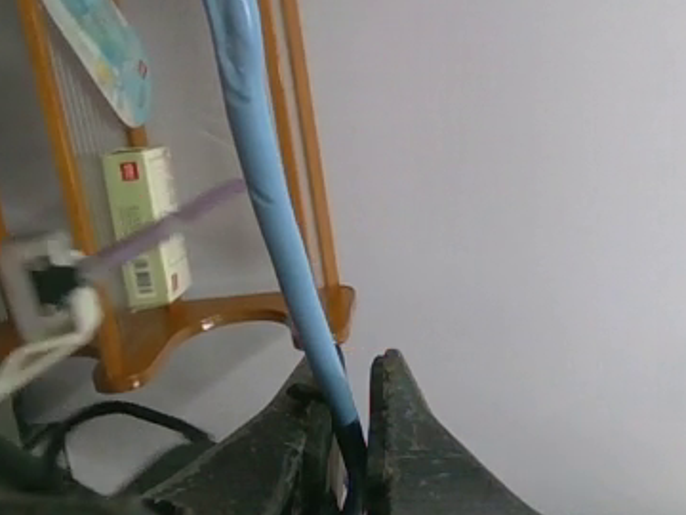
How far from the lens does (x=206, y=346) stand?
765 millimetres

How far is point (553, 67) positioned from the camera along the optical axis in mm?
691

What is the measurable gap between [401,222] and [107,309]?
0.275m

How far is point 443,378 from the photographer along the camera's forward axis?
77.6 cm

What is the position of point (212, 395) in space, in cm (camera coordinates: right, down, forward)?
(-12.0, 12.9, 77.5)

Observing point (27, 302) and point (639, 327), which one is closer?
point (27, 302)

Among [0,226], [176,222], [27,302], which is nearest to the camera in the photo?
[27,302]

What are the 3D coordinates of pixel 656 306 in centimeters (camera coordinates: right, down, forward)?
(29.1, 4.5, 74.4)

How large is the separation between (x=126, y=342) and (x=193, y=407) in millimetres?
206

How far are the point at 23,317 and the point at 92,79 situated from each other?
0.300 metres

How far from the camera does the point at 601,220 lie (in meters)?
0.726

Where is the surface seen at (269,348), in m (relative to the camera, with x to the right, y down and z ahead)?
(-0.066, 0.083, 0.759)

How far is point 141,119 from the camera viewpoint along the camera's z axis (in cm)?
64.3

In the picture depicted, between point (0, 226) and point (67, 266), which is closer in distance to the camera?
point (67, 266)

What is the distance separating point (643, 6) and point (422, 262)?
288mm

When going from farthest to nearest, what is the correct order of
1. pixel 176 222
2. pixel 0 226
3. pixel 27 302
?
pixel 0 226 → pixel 176 222 → pixel 27 302

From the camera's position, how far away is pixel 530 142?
2.325ft

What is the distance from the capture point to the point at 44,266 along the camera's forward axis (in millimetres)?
329

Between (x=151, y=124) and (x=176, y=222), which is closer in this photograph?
(x=176, y=222)

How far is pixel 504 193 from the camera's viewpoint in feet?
2.370

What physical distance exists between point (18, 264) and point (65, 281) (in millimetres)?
19

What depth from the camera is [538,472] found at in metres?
0.800

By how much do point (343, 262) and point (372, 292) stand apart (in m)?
0.039
